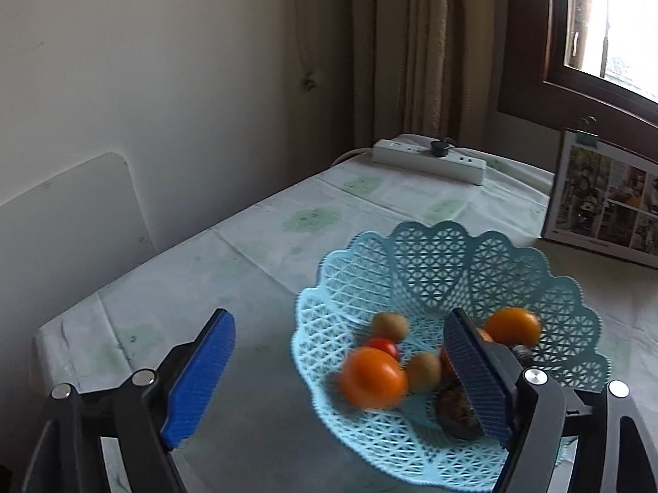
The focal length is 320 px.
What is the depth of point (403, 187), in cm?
44.4
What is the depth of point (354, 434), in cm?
13.9
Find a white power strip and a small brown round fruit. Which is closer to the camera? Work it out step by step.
White power strip: pixel (416, 158), depth ~ 48.7 cm
Small brown round fruit: pixel (390, 325), depth ~ 21.4 cm
Depths: 21.4 < 48.7
Answer: small brown round fruit
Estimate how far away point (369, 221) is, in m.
0.370
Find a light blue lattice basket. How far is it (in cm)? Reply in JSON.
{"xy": [418, 272], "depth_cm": 26.5}
